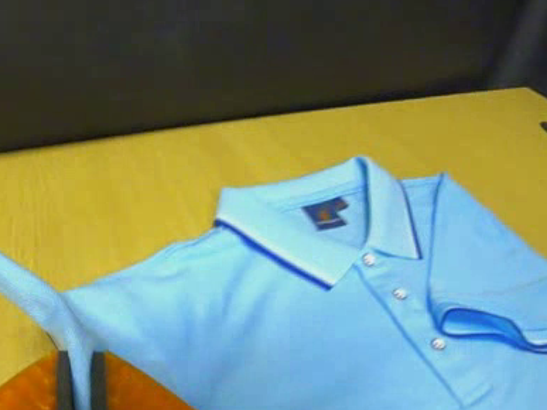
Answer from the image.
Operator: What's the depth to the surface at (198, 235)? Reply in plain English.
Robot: The camera is 32.4 centimeters from the surface at (198, 235).
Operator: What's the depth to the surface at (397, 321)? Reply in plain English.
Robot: The camera is 27.3 centimeters from the surface at (397, 321).
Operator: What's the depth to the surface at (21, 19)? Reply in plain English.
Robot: The camera is 28.0 centimeters from the surface at (21, 19).
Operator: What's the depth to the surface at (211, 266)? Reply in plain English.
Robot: The camera is 29.2 centimeters from the surface at (211, 266).
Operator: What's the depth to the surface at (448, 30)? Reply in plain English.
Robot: The camera is 54.0 centimeters from the surface at (448, 30).
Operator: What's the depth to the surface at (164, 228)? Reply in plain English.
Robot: The camera is 32.5 centimeters from the surface at (164, 228).
